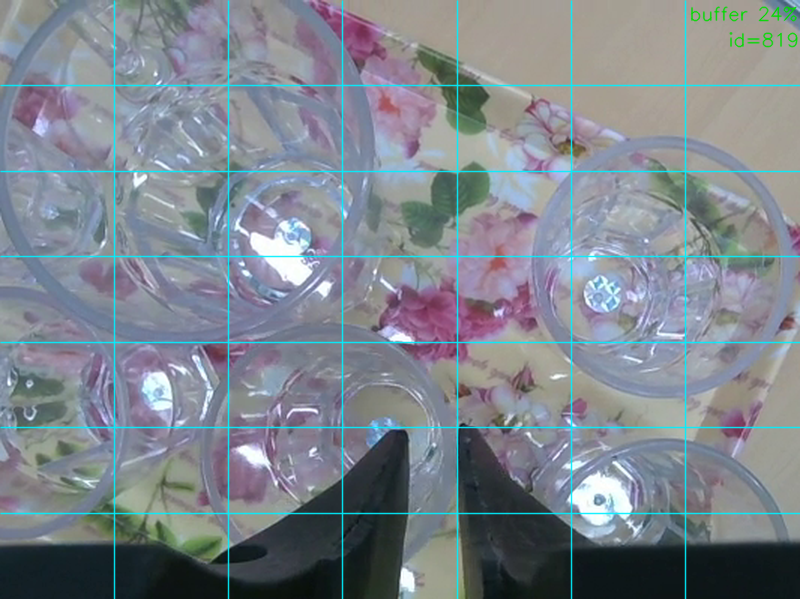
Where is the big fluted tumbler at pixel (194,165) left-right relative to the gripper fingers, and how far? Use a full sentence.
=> The sideways correction needed to align the end effector with the big fluted tumbler at pixel (194,165) is 9.0 centimeters left.
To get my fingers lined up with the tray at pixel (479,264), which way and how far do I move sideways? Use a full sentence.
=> Measured left/right from the fingertips, the tray at pixel (479,264) sits 1.5 centimeters right.
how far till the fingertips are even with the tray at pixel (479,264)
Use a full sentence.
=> Measured along the approach axis, the fingertips are short of the tray at pixel (479,264) by 8.5 centimeters.
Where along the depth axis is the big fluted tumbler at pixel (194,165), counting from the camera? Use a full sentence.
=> Looking through the camera, the big fluted tumbler at pixel (194,165) is about 21.7 centimeters away.
